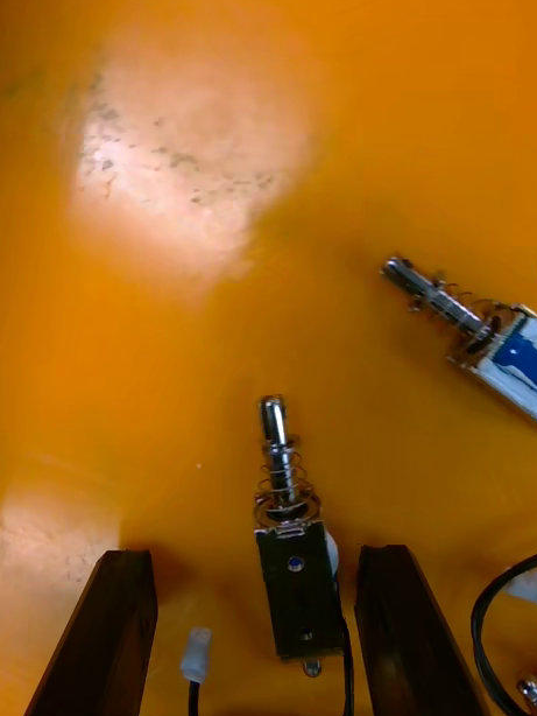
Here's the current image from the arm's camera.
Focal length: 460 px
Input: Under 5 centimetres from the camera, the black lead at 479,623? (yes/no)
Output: no
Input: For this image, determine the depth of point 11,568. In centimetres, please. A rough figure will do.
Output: I'd estimate 11 centimetres.
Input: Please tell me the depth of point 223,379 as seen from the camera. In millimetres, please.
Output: About 96 millimetres from the camera.
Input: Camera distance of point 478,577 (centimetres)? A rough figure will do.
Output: It's about 10 centimetres away.
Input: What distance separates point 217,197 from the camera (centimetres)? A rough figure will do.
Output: Its depth is about 9 centimetres.
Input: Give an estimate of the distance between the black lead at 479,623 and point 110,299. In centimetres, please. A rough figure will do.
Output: My estimate is 11 centimetres.
